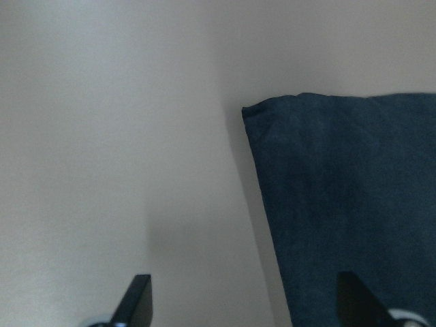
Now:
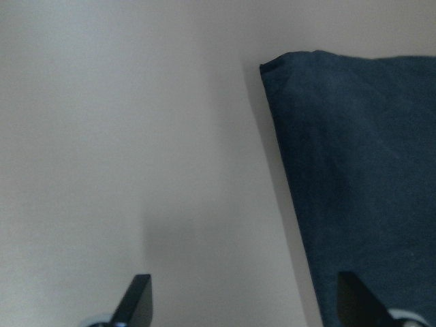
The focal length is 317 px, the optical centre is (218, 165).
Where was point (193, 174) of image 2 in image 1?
[200, 200]
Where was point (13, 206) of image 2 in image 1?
[20, 233]
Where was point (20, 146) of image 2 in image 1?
[27, 172]
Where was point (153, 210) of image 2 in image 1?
[160, 238]
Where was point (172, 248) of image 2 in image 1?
[179, 277]
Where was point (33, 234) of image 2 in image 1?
[40, 262]
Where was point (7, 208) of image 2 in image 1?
[14, 235]
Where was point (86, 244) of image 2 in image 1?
[93, 273]
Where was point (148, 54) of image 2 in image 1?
[157, 77]
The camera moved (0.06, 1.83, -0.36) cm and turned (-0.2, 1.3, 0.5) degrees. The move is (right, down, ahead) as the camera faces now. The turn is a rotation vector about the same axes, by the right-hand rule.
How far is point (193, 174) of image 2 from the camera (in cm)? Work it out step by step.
Match in image 1: (200, 200)
Lens distortion: small
With the camera's turn undone = (200, 200) rotated by (0.2, -1.3, -0.5) degrees = (193, 199)
Disparity in y = 199 - 174 = 25 px
Pixels from centre = 199 - 165 = 34 px
Depth = (focal length * move down - pixels from centre * move ahead) / disparity = (317 * 1.83 - 34 * (-0.36)) / 25 = (580.11 - (-12.24)) / 25 = 592.35 / 25 = 23.7 cm
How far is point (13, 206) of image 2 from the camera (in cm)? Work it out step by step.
Match in image 1: (20, 233)
Lens distortion: small
With the camera's turn undone = (20, 233) rotated by (0.2, -1.3, -0.5) degrees = (11, 235)
Disparity in y = 235 - 206 = 29 px
Pixels from centre = 235 - 165 = 70 px
Depth = (focal length * move down - pixels from centre * move ahead) / disparity = (317 * 1.83 - 70 * (-0.36)) / 29 = (580.11 - (-25.2)) / 29 = 605.31 / 29 = 20.9 cm
